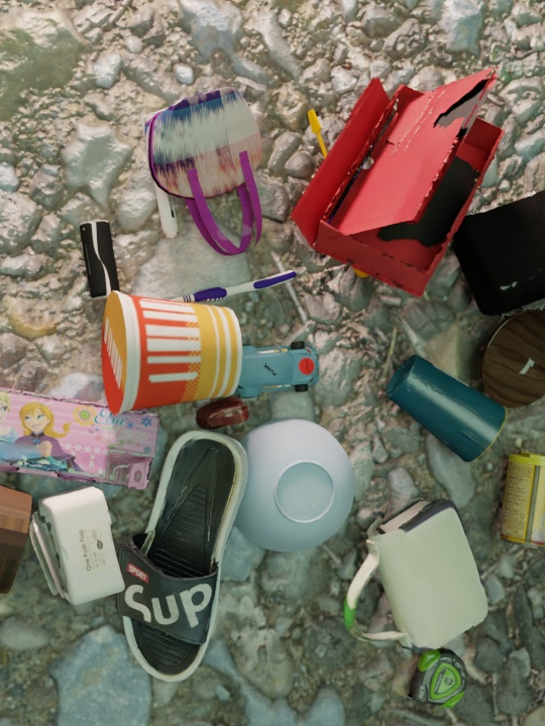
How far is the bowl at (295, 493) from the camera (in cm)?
100.3
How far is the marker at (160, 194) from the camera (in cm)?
99.6
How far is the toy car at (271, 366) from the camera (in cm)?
102.2
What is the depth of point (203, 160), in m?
0.956
